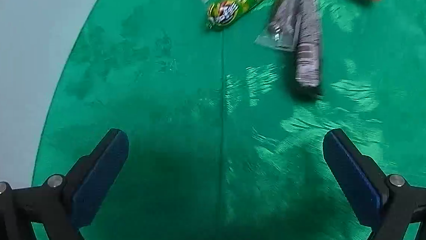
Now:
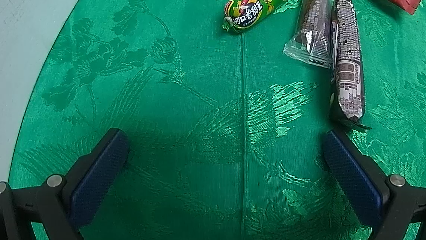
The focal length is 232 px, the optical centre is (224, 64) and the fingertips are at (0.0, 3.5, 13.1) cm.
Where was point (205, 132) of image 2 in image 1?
[193, 105]
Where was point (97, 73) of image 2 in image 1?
[111, 68]
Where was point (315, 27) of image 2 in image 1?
[282, 19]
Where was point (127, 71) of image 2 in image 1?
[134, 65]
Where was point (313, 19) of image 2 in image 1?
[280, 13]
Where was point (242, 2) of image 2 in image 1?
[220, 4]
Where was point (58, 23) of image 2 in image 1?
[75, 31]
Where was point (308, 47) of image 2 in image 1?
[277, 35]
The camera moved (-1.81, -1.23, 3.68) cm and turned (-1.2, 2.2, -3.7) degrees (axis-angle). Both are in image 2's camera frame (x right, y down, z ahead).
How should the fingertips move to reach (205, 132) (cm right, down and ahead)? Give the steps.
Same point in image 1: (193, 105)
Lens distortion: small
With the camera's turn undone = (193, 105) rotated by (1.2, -2.2, 3.7) degrees = (182, 98)
Parallax in y = 98 − 132 = -34 px
Pixels from centre = 98 − 64 = 34 px
Depth = (focal length × move down − pixels from centre × move ahead) / parallax = (232 × (-1.23) − 34 × 3.68) / (-34) = (-285.36 − 125.12) / (-34) = -410.48 / (-34) = 12.1 cm
Right of the camera = (x − centre x) × depth / focal length = (205 − 224) × 12.1 / 232 = -1.0 cm
Down from the camera = (y − centre y) × depth / focal length = (132 − 64) × 12.1 / 232 = 3.5 cm
From the fingertips = (right, down, depth) − fingertips = (-1.0, 3.5, 12.1) − (0.0, 3.5, 13.1) = (-1.0, 0.0, -1.0) cm
If I closed now, would that point be between the fingertips? yes
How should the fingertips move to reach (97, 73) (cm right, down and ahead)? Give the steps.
Same point in image 1: (111, 68)
Lens distortion: large, but it has little effect on this depth
With the camera's turn undone = (111, 68) rotated by (1.2, -2.2, 3.7) degrees = (100, 55)
Parallax in y = 55 − 73 = -18 px
Pixels from centre = 55 − 64 = -9 px
Depth = (focal length × move down − pixels from centre × move ahead) / parallax = (232 × (-1.23) − (-9) × 3.68) / (-18) = (-285.36 − (-33.12)) / (-18) = -252.24 / (-18) = 14.0 cm
Right of the camera ≈ -8.5 cm
Down from the camera ≈ 0.6 cm
From the fingertips = (right, down, depth) − fingertips = (-8.5, 0.6, 14.0) − (0.0, 3.5, 13.1) = (-8.5, -2.9, 0.9) cm
If I closed now, would that point be between the fingertips? no
